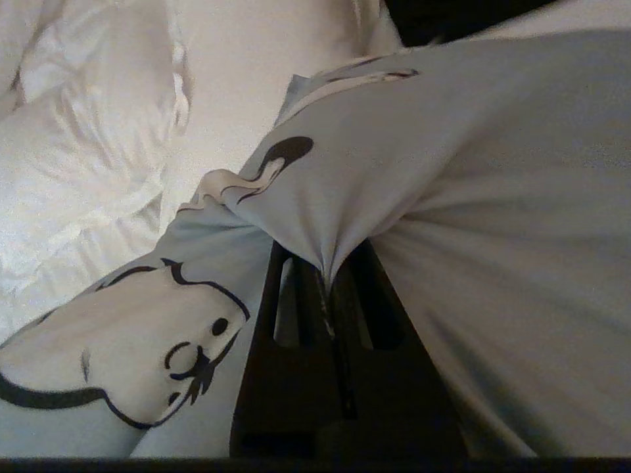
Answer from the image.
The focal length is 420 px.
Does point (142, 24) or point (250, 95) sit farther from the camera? Point (142, 24)
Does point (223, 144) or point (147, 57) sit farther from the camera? Point (147, 57)
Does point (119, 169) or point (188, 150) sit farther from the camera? Point (119, 169)
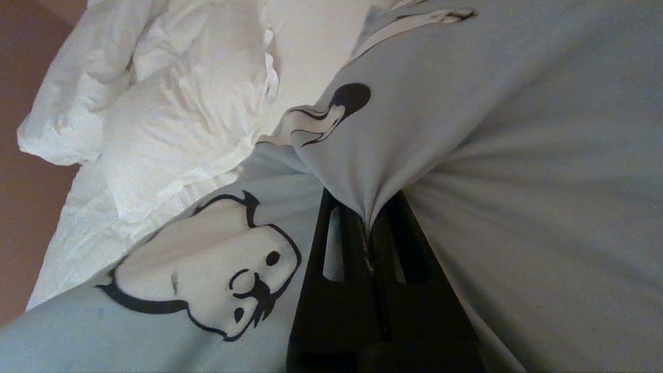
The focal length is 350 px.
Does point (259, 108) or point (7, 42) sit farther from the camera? Point (7, 42)
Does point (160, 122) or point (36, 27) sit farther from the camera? Point (36, 27)
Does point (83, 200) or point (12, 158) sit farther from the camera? Point (12, 158)
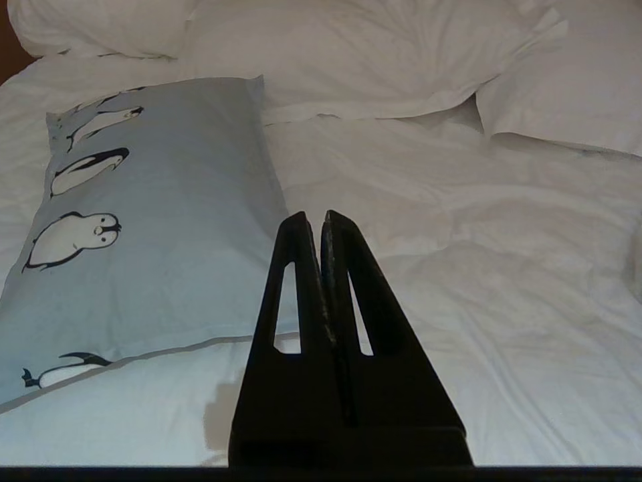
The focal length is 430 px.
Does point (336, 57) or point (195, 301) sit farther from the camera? Point (336, 57)
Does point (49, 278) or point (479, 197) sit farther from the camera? Point (479, 197)
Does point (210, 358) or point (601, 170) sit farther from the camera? Point (601, 170)
